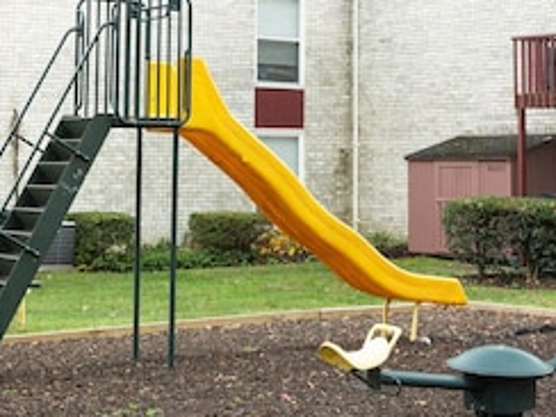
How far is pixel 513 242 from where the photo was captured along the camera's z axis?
1957 centimetres

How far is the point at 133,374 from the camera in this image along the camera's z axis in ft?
36.1

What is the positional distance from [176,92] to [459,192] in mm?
13035

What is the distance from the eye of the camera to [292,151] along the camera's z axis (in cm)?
2675

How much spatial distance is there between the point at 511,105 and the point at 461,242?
17.2 ft

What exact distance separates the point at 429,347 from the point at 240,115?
13.3m

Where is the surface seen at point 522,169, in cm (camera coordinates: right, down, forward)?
(408, -64, 2292)

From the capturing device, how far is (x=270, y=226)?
81.4 feet

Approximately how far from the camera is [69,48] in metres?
23.8

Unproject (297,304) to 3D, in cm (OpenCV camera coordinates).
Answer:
(24, 117, 1716)

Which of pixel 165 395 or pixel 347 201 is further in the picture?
pixel 347 201

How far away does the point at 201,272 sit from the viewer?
74.5ft

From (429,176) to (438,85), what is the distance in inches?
86.4

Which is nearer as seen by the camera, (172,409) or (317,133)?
(172,409)

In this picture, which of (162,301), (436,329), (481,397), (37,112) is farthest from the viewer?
(37,112)

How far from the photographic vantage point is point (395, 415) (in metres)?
9.05

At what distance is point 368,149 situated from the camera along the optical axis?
1069 inches

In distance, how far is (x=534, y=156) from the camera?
23.5 m

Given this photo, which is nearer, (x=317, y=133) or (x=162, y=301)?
(x=162, y=301)

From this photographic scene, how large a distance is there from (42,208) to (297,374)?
2438 mm

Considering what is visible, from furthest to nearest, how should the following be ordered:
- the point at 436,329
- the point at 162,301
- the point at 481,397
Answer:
the point at 162,301
the point at 436,329
the point at 481,397

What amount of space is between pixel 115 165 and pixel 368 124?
17.8ft

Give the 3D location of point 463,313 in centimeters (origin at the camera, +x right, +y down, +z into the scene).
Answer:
(211, 119, 1579)
